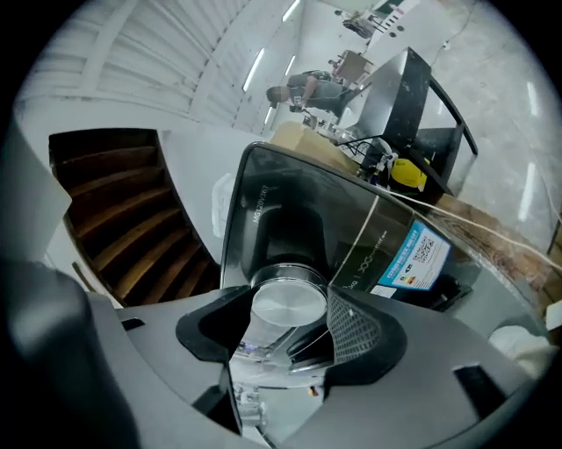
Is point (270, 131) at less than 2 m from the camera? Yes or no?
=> No.
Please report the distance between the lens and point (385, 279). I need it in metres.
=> About 0.104 m.
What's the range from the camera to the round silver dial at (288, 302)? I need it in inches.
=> About 3.6 in.
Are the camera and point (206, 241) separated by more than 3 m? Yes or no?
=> No.
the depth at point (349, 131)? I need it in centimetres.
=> About 61.4 cm.
